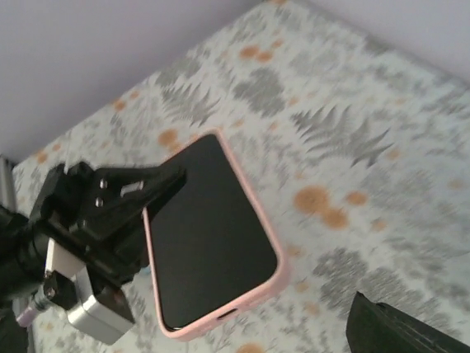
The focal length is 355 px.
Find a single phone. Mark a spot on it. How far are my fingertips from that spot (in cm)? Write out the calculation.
Where the fingertips would meet: at (193, 327), depth ~ 9.5 cm
Single phone: at (210, 236), depth ~ 20.2 cm
Ahead = object depth - fingertip depth = 20.2 - 9.5 = 10.7 cm
Right of the fingertips ~ 1.2 cm
Down from the fingertips ~ -1.4 cm
Total distance = sqrt(ahead**2 + right**2 + down**2) = sqrt(10.7**2 + 1.2**2 + (-1.4)**2) = 10.9 cm
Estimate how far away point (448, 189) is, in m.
0.415
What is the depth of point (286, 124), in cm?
56.0
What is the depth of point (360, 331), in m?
0.099
